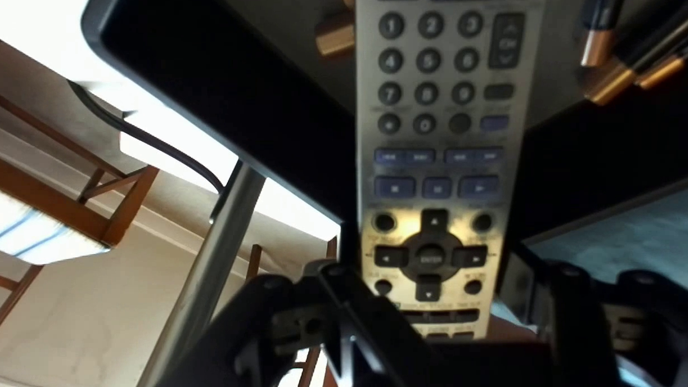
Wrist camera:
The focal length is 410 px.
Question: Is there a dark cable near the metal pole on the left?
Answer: Yes, a dark cable curves down towards the metal pole.

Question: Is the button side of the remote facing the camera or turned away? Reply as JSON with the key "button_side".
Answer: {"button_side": "facing the camera"}

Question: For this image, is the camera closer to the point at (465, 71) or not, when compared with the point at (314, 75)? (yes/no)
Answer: yes

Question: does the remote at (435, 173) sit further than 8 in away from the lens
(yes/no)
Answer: no

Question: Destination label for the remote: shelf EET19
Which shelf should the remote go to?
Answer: The remote should go to shelf EET19.

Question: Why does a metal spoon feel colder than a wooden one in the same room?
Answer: Metal conducts heat away from your hand faster than wood does.

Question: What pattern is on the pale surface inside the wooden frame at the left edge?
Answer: Blue stripes on white

